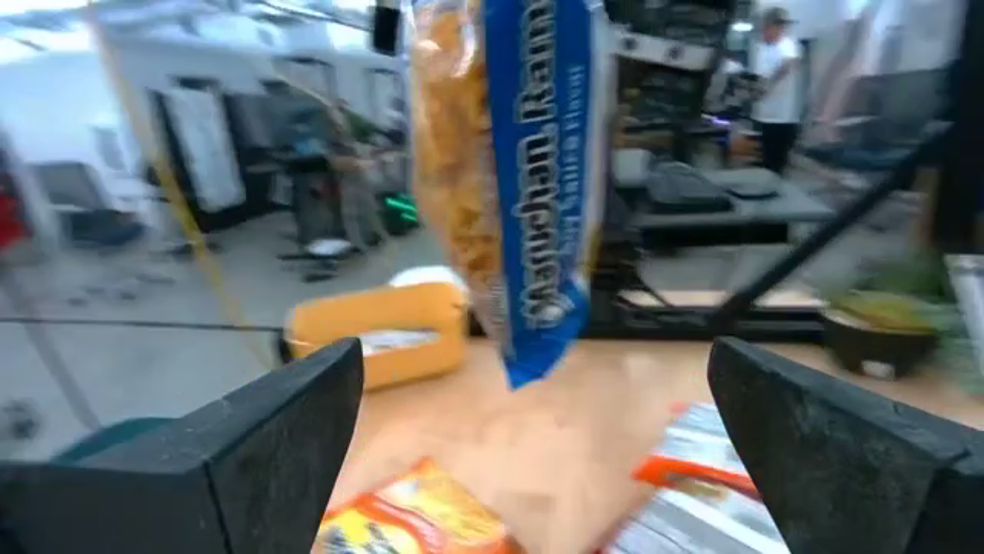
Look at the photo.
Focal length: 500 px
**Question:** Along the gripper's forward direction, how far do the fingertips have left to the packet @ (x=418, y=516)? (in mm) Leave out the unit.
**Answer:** 170

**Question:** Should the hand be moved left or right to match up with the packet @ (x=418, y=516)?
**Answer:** left

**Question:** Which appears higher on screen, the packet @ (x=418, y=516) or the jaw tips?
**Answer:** the jaw tips

